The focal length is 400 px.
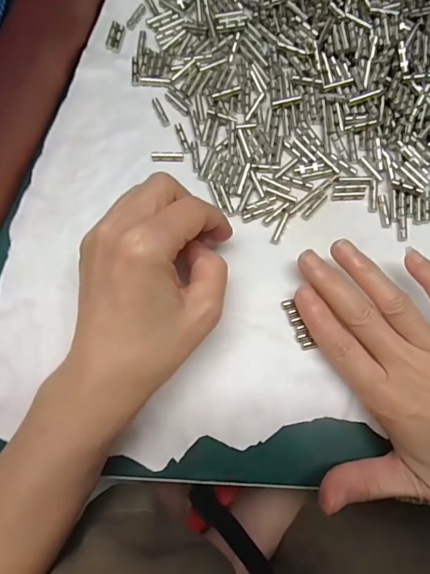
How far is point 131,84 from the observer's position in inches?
10.49

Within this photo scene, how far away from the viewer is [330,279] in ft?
0.707

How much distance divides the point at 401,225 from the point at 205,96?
0.151 meters

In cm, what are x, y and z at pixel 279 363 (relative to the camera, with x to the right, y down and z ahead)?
(3.6, 4.3, 22.2)

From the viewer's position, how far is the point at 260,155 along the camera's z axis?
0.826ft

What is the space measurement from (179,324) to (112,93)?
0.581 ft

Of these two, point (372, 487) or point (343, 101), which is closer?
point (372, 487)

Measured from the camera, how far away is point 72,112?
259 millimetres

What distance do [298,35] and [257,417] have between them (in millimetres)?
247

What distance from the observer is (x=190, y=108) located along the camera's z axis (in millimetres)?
261

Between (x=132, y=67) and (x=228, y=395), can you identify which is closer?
(x=228, y=395)

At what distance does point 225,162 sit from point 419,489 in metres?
0.206

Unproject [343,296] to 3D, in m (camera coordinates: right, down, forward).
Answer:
(0.069, 0.005, 0.212)

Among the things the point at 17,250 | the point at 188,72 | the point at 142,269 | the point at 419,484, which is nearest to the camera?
the point at 142,269

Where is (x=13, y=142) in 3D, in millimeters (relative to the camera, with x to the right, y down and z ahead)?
(-122, -87, 242)

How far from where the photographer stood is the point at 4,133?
0.774 ft

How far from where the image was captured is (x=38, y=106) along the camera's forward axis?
25.2 centimetres

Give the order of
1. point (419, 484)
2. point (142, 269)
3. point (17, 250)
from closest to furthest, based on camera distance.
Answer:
point (142, 269), point (419, 484), point (17, 250)

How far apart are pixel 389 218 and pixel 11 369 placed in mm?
238

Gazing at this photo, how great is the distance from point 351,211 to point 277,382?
11.6cm

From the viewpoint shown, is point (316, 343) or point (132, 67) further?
point (132, 67)

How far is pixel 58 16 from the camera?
0.859ft

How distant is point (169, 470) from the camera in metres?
0.209
